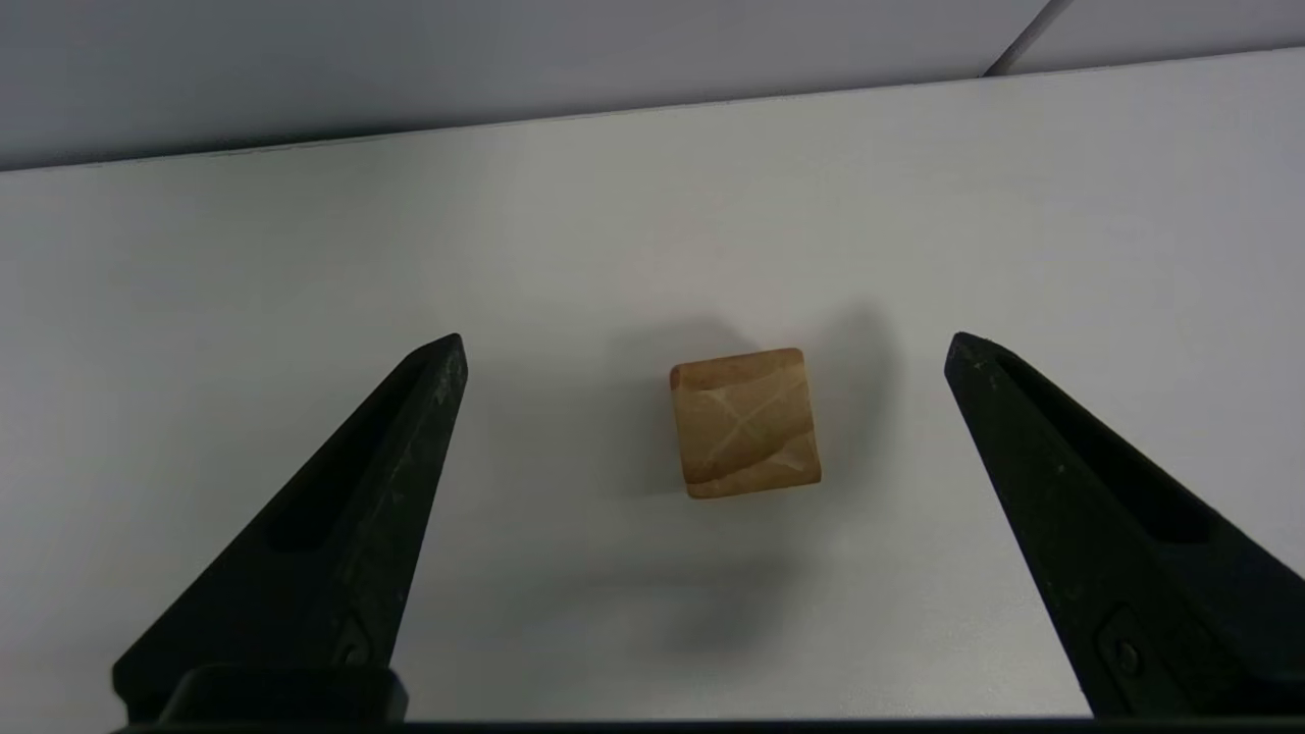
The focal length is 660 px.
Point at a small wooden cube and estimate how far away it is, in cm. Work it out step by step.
Position in the image: (745, 422)
Opposite edges: (677, 434), (812, 413)
Size in the image = √((812 − 677)² + (434 − 413)²) = 137 px
Physical size ≈ 2.6 cm
Distance from the camera = focal length × physical size / size in the image = 660 × 2.6 / 137 = 12.5 cm
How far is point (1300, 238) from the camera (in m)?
0.156
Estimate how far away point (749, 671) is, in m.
0.148
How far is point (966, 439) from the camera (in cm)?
15.2
